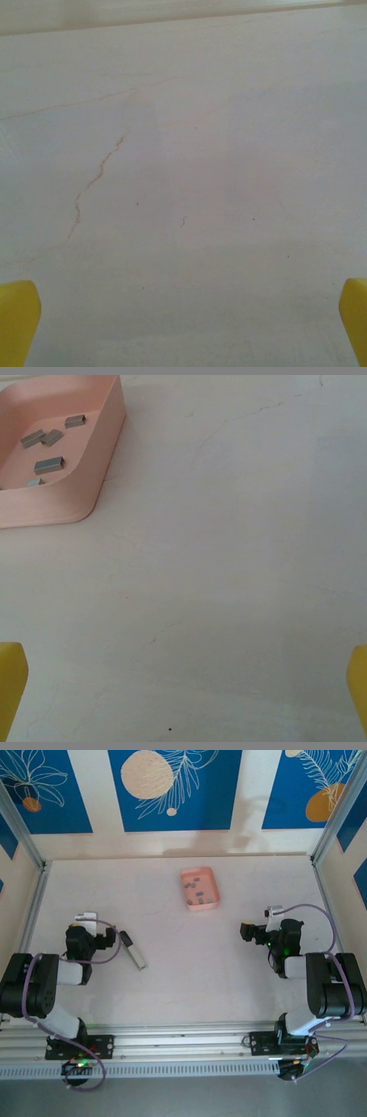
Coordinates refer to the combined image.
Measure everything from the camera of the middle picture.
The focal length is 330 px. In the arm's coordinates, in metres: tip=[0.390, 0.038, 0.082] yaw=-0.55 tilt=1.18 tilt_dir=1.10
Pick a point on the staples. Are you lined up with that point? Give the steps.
Staples: pixel (49, 466)
Going straight down, the gripper lands at: (212, 716)
Gap right in the picture ≈ -0.138 m
Gap up in the picture ≈ 0.205 m
Picture right, in the arm's axes = (cos(yaw), sin(yaw)) = (cos(-0.55), sin(-0.55)) = (0.853, -0.523)
Picture up, in the arm's axes = (-sin(yaw), cos(yaw)) = (0.523, 0.853)
Move = gap right × picture right + gap up × picture up = -0.138 × (0.853, -0.523) + 0.205 × (0.523, 0.853) = (-0.010, 0.247) m
Goal = tip + move = (0.390, 0.038) + (-0.010, 0.247) = (0.380, 0.285) m
Distance to move = √((-0.010)² + 0.247²) = 0.247 m
Lined up (within 0.02 m)? 0.247 ≥ 0.02, so no
